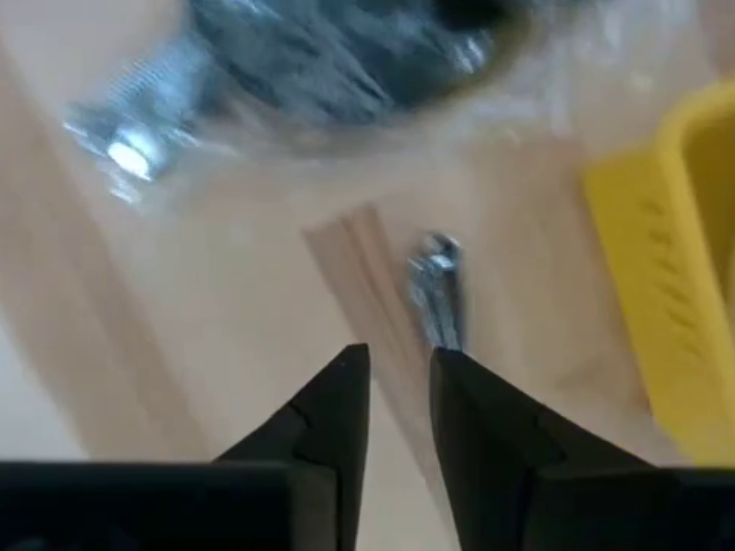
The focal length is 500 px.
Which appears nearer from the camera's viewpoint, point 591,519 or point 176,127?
point 591,519

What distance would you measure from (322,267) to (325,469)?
95mm

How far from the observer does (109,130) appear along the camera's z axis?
0.437 feet

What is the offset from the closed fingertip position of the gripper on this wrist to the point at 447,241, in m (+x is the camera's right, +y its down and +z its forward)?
(0.017, -0.029, 0.040)

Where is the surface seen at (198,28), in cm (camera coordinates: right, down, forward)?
(-4.5, -6.5, 12.9)

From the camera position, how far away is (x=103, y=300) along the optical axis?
14.2cm

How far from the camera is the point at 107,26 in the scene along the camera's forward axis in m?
0.130

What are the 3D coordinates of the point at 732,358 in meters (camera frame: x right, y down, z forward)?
(0.076, 0.017, 0.105)

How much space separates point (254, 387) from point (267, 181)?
62mm

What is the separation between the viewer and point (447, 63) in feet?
0.410

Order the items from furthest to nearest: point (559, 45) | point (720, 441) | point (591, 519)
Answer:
point (559, 45), point (720, 441), point (591, 519)

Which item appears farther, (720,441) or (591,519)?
(720,441)

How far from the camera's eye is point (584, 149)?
0.149 metres

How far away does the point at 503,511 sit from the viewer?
6.7 cm

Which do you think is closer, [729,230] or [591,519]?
[591,519]

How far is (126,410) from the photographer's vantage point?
148 millimetres

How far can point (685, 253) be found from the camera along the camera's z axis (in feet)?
0.337

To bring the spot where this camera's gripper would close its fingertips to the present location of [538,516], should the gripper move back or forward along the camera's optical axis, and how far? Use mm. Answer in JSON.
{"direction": "back", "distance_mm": 52}

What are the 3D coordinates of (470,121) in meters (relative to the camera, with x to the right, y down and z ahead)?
(0.030, -0.044, 0.144)

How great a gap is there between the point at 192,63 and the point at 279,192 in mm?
41

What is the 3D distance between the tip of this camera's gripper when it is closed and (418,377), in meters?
0.048

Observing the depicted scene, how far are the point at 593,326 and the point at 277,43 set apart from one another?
12.6cm

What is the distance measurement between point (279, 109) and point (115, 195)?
0.052 meters

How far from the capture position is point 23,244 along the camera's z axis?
0.449 feet

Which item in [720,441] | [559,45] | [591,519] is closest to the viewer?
[591,519]

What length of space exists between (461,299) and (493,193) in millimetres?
33

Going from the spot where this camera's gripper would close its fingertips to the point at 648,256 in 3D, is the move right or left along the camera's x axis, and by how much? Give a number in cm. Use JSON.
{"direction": "right", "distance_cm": 6.3}
